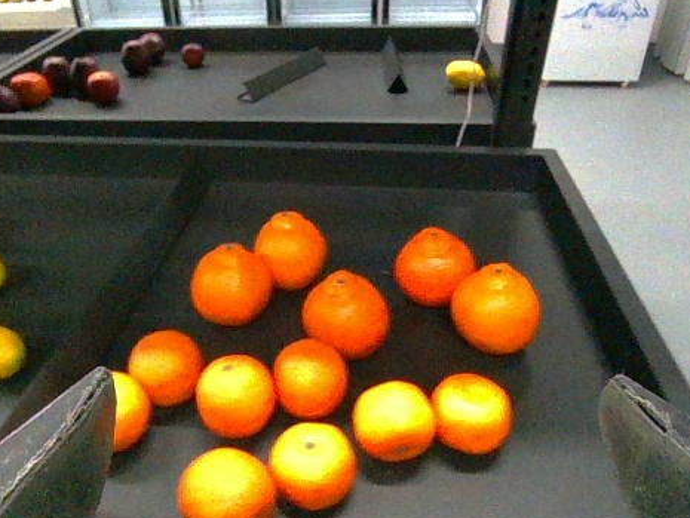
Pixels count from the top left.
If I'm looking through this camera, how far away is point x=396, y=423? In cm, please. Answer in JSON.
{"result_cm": 52.4}

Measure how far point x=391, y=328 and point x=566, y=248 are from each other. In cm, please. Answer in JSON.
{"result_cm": 29.4}

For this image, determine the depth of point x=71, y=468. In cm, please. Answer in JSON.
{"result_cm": 8.1}

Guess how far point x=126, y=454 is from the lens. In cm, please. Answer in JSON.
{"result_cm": 54.9}

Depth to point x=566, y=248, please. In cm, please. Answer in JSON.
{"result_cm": 83.1}

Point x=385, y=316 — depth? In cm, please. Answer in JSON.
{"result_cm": 66.0}

